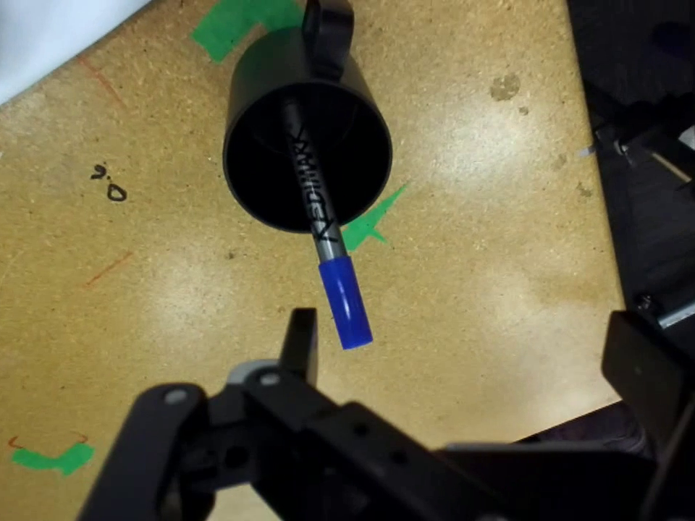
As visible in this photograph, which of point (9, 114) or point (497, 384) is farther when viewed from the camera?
point (497, 384)

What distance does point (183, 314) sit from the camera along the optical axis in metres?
0.443

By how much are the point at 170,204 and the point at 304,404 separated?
0.304 meters

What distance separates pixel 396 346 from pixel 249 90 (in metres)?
0.313

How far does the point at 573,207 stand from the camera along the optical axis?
1.367 ft

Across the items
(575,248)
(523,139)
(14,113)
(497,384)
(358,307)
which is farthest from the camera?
(497,384)

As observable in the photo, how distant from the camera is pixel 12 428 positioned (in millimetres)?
506

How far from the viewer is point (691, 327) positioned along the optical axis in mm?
1611

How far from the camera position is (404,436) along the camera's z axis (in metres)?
0.090

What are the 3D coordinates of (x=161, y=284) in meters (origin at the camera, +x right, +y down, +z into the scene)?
(-0.145, 0.019, 0.421)

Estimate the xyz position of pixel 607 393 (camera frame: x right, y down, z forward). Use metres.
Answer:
(0.293, 0.150, 0.588)

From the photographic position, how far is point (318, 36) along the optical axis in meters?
0.235

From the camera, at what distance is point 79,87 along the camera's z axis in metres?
0.323

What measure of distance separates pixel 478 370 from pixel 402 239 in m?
0.196

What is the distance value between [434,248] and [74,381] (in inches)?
13.20

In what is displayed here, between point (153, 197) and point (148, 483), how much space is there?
316mm

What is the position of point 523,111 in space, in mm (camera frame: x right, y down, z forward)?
(121, -103, 361)

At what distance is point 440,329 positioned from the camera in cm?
49.1

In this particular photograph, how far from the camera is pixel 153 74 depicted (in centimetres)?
32.3

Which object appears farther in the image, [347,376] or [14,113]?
[347,376]

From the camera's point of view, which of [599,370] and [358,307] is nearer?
[358,307]

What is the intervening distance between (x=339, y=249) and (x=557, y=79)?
0.679 ft

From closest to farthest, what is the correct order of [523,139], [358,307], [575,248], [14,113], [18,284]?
[358,307] < [14,113] < [523,139] < [18,284] < [575,248]
